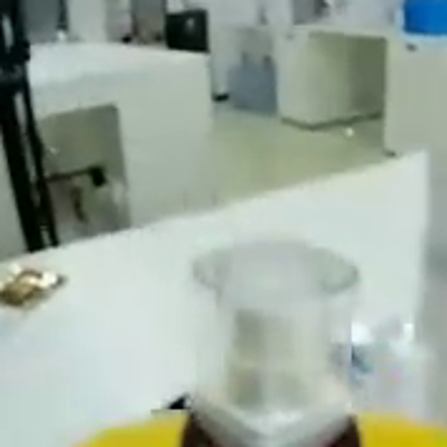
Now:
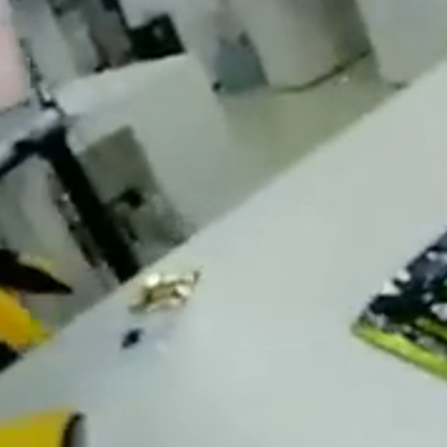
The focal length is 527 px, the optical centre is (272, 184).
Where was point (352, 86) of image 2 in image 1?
[355, 142]
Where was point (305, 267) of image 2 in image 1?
[158, 320]
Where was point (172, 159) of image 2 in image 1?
[143, 152]
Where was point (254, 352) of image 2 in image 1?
[59, 391]
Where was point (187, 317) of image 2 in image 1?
[31, 321]
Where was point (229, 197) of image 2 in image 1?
[191, 207]
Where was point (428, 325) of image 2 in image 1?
hidden
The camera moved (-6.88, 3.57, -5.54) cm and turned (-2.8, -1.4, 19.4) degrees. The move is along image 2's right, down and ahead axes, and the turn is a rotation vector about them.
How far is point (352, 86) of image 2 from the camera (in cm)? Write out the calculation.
Same point in image 1: (355, 142)
Lens distortion: small
With the camera's turn undone = (355, 142) rotated by (2.8, 1.4, -19.4) degrees = (345, 89)
Disparity in x = 345 - 352 = -7 px, too small to triangulate
Estimated depth ≈ 339.6 cm
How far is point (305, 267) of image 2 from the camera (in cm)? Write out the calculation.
Same point in image 1: (158, 320)
Lens distortion: too large to triangulate
Estimated depth ≈ 44.7 cm
